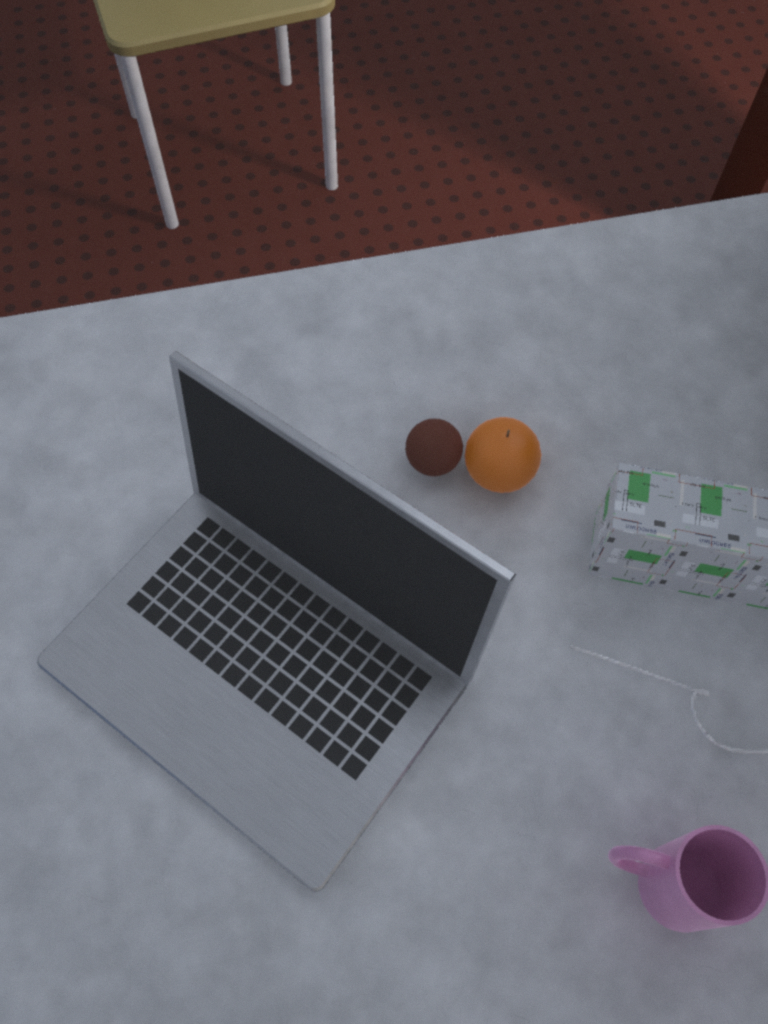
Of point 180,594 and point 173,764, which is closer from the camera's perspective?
point 173,764

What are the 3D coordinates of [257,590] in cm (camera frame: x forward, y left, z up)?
(83.9, 11.6, -7.2)

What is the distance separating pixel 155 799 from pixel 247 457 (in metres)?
0.297

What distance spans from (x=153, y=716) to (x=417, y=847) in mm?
250

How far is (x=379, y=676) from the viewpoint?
80.4 cm

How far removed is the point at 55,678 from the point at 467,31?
218.6cm

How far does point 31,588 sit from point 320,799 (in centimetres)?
33.7

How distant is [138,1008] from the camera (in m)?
0.695

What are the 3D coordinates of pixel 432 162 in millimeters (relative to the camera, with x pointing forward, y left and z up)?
(2173, -116, 833)

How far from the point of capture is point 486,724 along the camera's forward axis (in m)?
0.797

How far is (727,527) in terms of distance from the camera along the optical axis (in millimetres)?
778

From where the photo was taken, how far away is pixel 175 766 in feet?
2.514

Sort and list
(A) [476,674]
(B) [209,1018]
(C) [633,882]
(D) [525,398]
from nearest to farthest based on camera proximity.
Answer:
(B) [209,1018]
(C) [633,882]
(A) [476,674]
(D) [525,398]

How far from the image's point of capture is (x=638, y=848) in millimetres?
671

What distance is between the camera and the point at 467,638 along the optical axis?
28.97 inches

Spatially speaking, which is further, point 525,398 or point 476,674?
point 525,398

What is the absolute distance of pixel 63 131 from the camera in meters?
2.208
